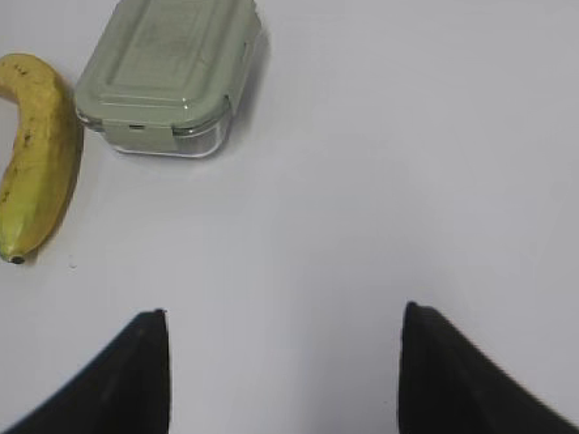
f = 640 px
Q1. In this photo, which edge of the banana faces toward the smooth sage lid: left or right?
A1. right

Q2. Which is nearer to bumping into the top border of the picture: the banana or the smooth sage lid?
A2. the smooth sage lid

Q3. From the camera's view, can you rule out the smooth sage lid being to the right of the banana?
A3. no

